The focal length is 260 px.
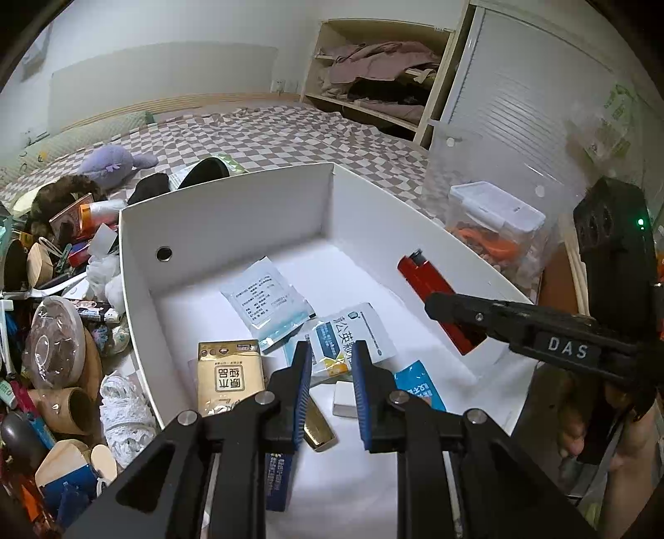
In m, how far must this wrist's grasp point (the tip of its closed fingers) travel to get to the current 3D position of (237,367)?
0.091

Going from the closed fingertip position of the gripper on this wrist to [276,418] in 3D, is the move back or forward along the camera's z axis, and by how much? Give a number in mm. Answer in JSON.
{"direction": "back", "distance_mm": 59}

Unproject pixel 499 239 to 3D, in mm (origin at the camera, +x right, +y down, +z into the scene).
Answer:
(231, -61, 288)

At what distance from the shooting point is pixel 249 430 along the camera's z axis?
0.201 feet

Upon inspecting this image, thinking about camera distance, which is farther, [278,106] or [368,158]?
[278,106]

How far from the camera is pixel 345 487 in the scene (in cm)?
15.4

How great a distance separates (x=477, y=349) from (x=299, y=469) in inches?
8.32

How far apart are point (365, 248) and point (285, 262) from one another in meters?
0.103

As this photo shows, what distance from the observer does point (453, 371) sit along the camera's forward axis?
25.0 centimetres

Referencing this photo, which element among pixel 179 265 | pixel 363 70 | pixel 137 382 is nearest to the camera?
pixel 137 382

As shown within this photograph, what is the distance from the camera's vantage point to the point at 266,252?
1.057 ft

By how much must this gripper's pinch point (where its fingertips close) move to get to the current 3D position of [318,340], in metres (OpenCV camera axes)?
(-0.010, 0.016, 0.097)

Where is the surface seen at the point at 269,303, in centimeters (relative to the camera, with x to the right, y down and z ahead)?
(-6.0, 1.9, 25.2)

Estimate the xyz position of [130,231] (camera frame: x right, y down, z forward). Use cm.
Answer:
(-18.6, -5.0, 18.2)

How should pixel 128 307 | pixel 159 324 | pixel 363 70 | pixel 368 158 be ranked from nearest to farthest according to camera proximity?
pixel 128 307
pixel 159 324
pixel 368 158
pixel 363 70

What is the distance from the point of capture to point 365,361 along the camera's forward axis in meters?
0.099

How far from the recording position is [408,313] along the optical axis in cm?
29.8

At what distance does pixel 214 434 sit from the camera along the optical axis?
0.203ft

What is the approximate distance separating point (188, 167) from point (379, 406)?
480 mm

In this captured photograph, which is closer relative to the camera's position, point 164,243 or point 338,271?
point 164,243

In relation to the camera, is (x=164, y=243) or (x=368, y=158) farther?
(x=368, y=158)

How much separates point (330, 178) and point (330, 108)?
3.978 feet

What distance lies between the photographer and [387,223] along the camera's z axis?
10.89 inches

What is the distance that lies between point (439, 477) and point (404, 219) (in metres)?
0.246

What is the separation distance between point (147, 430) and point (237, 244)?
0.223m

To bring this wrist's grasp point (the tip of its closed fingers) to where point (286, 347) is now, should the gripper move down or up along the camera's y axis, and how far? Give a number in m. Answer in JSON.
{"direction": "down", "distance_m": 0.025}

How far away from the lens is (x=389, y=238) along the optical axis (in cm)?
28.4
